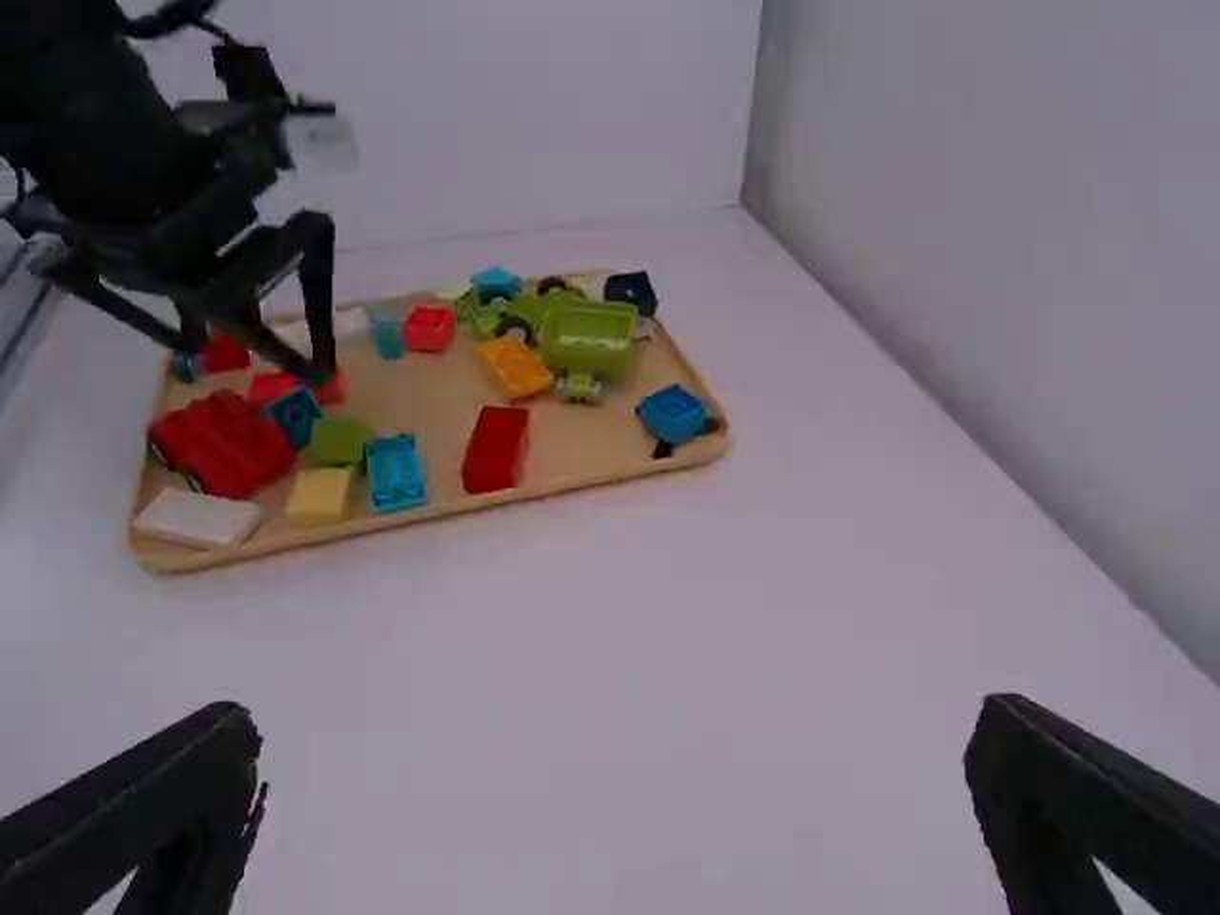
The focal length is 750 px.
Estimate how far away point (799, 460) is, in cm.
50.4
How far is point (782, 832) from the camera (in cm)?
32.1
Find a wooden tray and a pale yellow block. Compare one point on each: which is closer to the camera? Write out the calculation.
Wooden tray: pixel (429, 395), depth ≈ 54.8 cm
Pale yellow block: pixel (319, 494), depth ≈ 44.3 cm
Comparison: 44.3 < 54.8
Closer to the camera: pale yellow block
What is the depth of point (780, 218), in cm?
78.1
